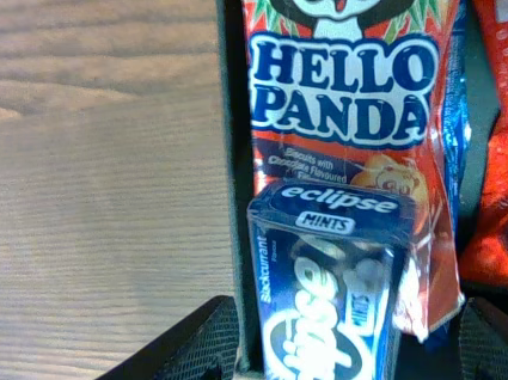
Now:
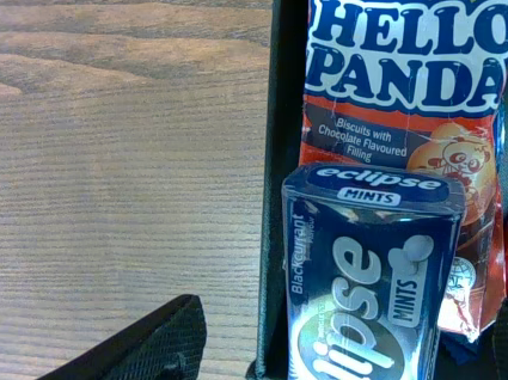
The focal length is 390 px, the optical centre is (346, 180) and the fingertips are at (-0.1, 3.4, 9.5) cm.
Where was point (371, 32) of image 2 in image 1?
[306, 70]
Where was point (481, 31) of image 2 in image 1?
[399, 71]
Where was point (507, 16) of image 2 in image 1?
[422, 55]
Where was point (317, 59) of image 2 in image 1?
[260, 98]
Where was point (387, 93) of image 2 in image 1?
[326, 126]
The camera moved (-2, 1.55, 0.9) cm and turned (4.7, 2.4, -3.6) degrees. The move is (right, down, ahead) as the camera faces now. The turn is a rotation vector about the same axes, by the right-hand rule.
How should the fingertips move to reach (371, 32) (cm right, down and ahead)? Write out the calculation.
Same point in image 1: (306, 70)
Lens distortion: small
With the camera's turn undone = (306, 70) rotated by (-4.7, -2.4, 3.6) degrees = (296, 101)
Parallax in x = 296 - 371 = -75 px
Pixels from centre = 296 - 346 = -50 px
Depth = (focal length · move right - pixels from centre · move ahead) / parallax = (390 · (-2) - (-50) · 0.9) / (-75) = (-780 - (-45)) / (-75) = -735 / (-75) = 9.8 cm
Right of the camera = (x - centre x) · depth / focal length = (371 - 346) · 9.8 / 390 = 0.6 cm
Down from the camera = (y - centre y) · depth / focal length = (32 - 180) · 9.8 / 390 = -3.7 cm
Offset = (right, down, depth) - fingertips = (0.6, -3.7, 9.8) - (-0.1, 3.4, 9.5) = (0.7, -7.1, 0.3) cm
Between the fingers? no
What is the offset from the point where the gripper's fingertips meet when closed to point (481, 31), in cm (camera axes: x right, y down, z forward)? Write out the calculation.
Same point in image 1: (399, 71)
Lens distortion: small
With the camera's turn undone = (399, 71) rotated by (-4.7, -2.4, 3.6) degrees = (387, 108)
Parallax in x = 387 - 481 = -94 px
Pixels from centre = 387 - 346 = 41 px
Depth = (focal length · move right - pixels from centre · move ahead) / parallax = (390 · (-2) - 41 · 0.9) / (-94) = (-780 - 36.9) / (-94) = -816.9 / (-94) = 8.7 cm
Right of the camera = (x - centre x) · depth / focal length = (481 - 346) · 8.7 / 390 = 3.0 cm
Down from the camera = (y - centre y) · depth / focal length = (31 - 180) · 8.7 / 390 = -3.3 cm
Offset = (right, down, depth) - fingertips = (3.0, -3.3, 8.7) - (-0.1, 3.4, 9.5) = (3.1, -6.7, -0.8) cm
Between the fingers? no
